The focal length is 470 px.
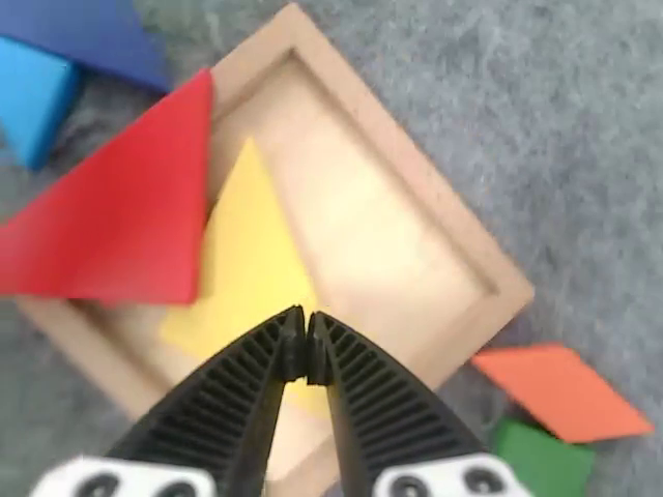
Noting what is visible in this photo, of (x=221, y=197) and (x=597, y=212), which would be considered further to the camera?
(x=597, y=212)

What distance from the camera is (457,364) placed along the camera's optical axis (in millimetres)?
154

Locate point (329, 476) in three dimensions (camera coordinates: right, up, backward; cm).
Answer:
(-0.4, -7.4, -15.1)

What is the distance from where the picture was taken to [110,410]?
0.487ft

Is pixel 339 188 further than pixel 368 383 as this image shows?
Yes

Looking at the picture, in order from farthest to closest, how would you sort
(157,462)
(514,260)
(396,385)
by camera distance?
1. (514,260)
2. (396,385)
3. (157,462)

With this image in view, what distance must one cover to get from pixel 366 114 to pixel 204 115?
4.8 centimetres

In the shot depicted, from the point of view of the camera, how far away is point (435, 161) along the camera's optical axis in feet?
0.522

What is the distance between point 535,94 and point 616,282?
2.91 inches

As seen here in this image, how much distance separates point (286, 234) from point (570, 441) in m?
0.121

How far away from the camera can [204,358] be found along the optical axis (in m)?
0.149

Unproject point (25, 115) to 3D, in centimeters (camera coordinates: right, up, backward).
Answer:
(-9.0, 3.8, -13.2)

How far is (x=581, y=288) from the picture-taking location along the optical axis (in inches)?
6.65

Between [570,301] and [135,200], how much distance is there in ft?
0.488

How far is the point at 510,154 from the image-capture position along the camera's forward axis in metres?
0.163

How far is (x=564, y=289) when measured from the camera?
0.168 m

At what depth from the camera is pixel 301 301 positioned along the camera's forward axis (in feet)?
0.494

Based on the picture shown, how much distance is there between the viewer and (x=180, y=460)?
0.252 ft

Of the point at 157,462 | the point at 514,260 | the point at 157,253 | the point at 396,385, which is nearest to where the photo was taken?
the point at 157,462

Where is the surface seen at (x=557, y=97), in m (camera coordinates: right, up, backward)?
(0.076, 0.053, -0.164)

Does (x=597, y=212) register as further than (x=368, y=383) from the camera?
Yes

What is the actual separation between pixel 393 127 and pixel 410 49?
31mm

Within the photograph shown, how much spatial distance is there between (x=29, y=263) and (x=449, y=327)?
5.04 inches
